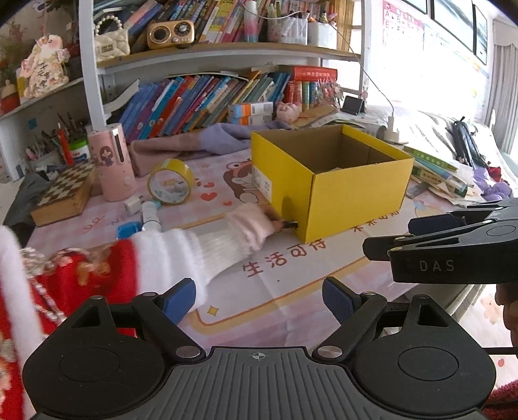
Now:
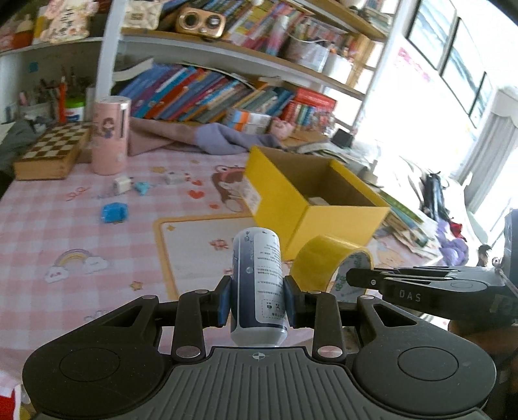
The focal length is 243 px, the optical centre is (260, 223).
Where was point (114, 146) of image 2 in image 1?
[118, 172]
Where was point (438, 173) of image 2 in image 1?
[462, 120]
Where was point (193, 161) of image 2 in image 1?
[204, 165]
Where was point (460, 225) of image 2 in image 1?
[498, 169]
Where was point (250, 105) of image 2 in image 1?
[250, 97]
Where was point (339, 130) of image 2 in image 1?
[347, 97]
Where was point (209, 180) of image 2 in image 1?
[222, 179]
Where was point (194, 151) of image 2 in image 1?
[204, 155]
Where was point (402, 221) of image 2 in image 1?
[435, 173]
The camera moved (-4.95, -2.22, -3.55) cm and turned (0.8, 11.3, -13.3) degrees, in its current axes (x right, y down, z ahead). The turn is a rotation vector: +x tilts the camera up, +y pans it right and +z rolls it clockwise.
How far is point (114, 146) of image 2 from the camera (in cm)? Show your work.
In image 1: (118, 172)
Lens distortion: too large to triangulate
Estimated depth ≈ 42.3 cm
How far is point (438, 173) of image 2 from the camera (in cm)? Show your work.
In image 1: (462, 120)
Lens distortion: too large to triangulate
Estimated depth ≈ 158.9 cm
